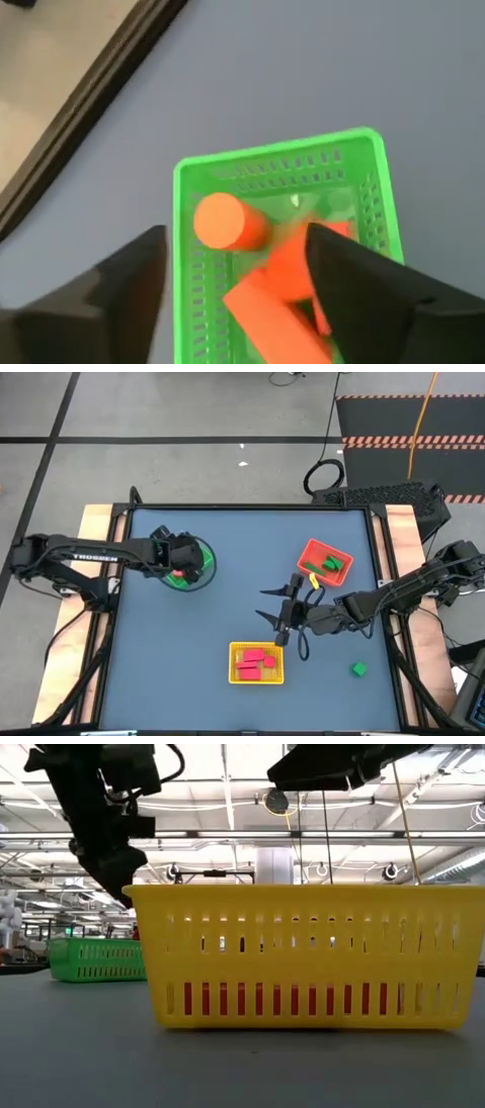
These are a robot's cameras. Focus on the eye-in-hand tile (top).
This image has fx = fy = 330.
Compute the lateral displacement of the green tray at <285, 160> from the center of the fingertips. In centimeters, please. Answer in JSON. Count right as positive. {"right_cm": 4}
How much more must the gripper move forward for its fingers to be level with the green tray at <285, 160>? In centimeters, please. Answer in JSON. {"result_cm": 9}
